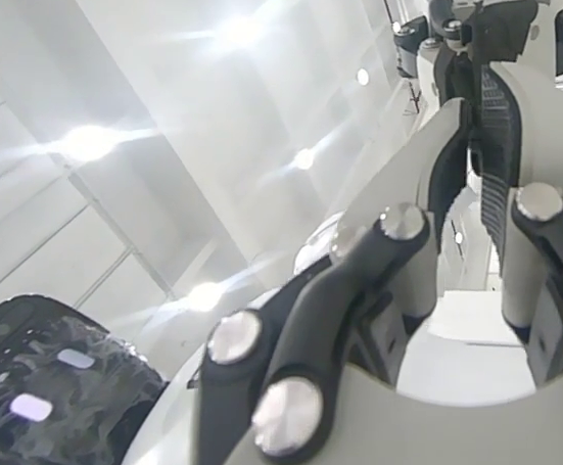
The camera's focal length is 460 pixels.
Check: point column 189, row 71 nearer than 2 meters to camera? No.
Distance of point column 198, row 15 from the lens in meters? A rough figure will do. 4.8
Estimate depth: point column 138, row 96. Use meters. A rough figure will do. 4.6
